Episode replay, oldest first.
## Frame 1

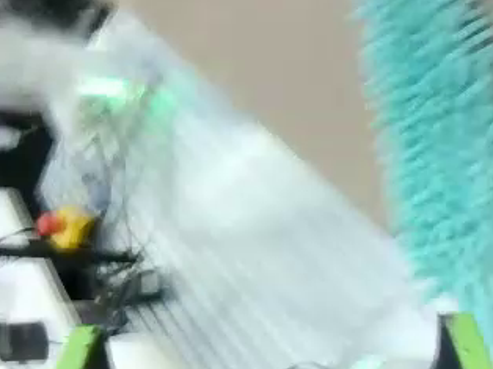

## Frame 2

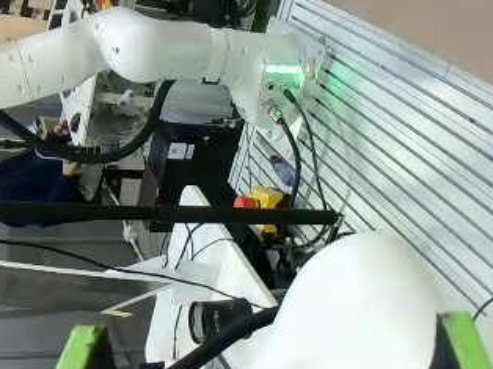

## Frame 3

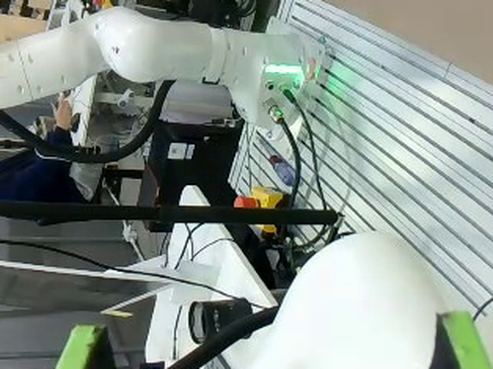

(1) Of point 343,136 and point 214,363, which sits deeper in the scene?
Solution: point 214,363
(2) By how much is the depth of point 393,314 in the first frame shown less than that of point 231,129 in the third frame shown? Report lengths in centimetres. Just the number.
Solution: 216.1
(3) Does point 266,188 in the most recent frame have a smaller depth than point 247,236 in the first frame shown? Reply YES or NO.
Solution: NO
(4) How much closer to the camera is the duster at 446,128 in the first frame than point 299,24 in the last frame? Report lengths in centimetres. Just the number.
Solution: 70.9
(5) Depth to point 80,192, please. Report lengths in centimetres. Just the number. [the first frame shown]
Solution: 110.7
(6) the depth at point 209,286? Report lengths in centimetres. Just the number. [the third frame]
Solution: 114.3
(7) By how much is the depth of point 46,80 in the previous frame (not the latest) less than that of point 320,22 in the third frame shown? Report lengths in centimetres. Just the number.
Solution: 17.6
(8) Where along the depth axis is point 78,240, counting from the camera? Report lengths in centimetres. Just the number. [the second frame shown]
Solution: 426.5
